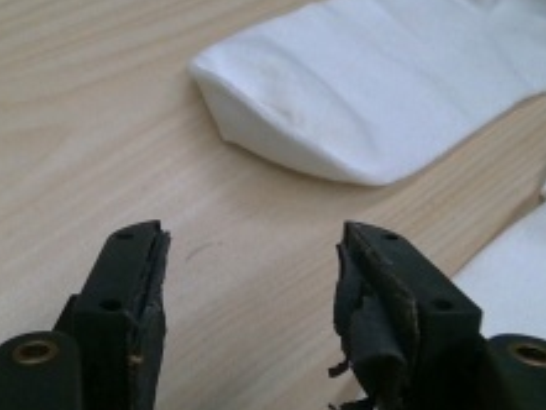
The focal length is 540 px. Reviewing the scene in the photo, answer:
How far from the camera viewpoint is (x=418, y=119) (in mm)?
202

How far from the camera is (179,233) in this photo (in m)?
0.155

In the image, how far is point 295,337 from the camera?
0.145m

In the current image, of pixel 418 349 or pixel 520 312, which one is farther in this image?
pixel 520 312

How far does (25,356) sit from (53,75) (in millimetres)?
140

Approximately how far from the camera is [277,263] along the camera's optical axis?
6.16 inches

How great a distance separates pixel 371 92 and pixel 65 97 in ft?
0.356

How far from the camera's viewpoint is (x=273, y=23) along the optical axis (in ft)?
0.692

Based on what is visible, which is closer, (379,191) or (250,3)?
(379,191)

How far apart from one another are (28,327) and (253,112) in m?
0.094

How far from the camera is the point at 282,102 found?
0.180 metres

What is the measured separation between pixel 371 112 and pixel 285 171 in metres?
0.043

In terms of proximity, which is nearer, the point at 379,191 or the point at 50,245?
the point at 50,245

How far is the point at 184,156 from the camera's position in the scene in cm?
17.1

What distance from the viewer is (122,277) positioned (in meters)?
0.074

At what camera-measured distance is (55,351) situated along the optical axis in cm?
6.1

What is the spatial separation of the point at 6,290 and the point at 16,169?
0.040m

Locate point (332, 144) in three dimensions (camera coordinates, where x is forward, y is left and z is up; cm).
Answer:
(17.5, -1.8, 1.9)

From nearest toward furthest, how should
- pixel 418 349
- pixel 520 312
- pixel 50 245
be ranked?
1. pixel 418 349
2. pixel 50 245
3. pixel 520 312

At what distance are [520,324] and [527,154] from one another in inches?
2.73

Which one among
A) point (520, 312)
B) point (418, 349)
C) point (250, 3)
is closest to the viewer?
point (418, 349)

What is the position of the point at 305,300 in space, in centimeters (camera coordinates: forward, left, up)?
(15.2, -0.9, -2.7)

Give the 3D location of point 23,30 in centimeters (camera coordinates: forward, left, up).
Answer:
(18.6, 8.9, 6.2)
